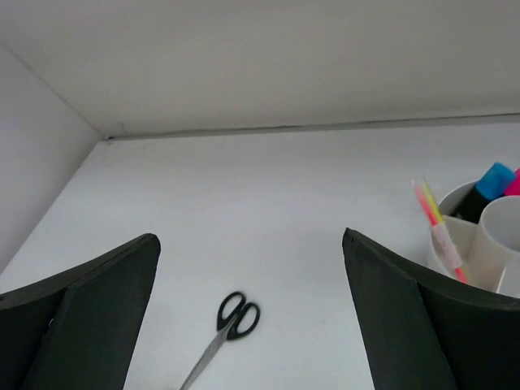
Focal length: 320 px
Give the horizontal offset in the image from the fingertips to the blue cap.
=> Right: 24.8 cm
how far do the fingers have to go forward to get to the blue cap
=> ~14.0 cm
